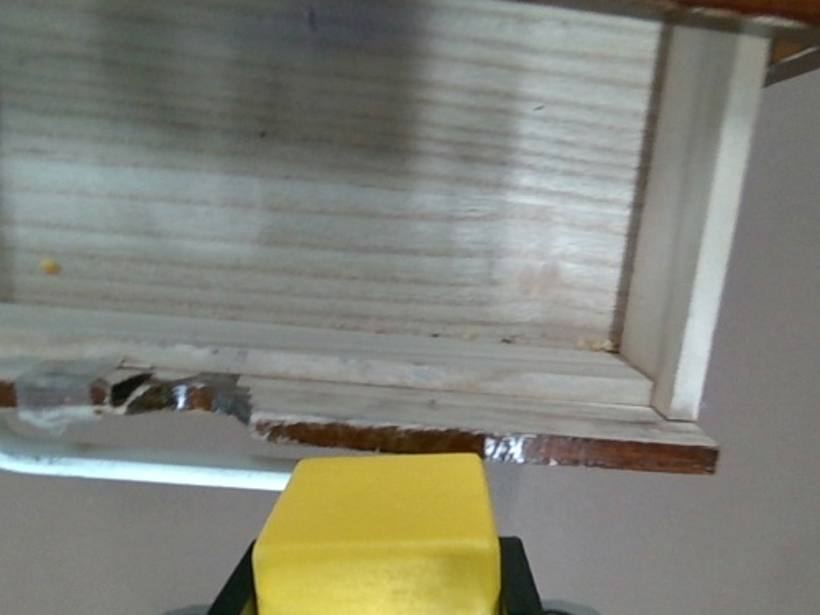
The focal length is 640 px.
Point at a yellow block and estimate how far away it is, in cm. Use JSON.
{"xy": [378, 554], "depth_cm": 12.8}
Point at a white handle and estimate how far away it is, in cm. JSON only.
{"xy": [17, 453], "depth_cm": 22.2}
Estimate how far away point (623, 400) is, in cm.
22.1
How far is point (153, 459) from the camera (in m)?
0.24
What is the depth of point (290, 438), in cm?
18.8
